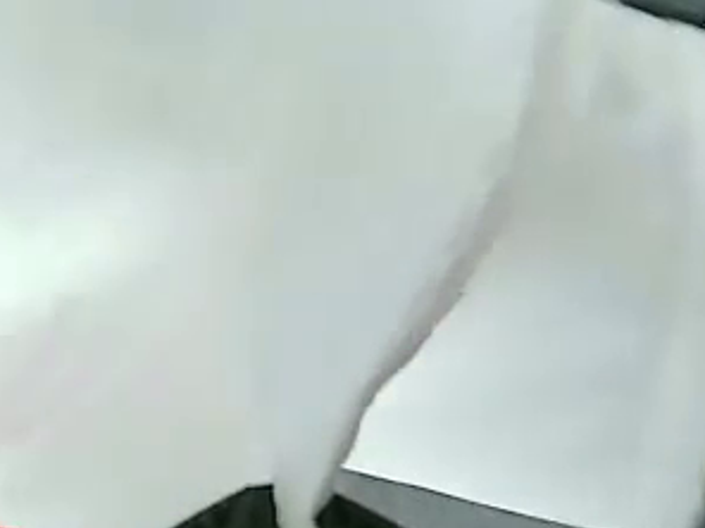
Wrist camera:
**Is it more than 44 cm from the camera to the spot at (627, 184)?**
No.

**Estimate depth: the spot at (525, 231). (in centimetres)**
22.9 cm.

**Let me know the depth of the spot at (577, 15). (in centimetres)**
21.9 cm.

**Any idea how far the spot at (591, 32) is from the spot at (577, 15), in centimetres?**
0.4 cm.

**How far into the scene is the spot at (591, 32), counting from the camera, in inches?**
8.6 in.

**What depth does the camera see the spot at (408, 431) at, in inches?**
9.5 in.

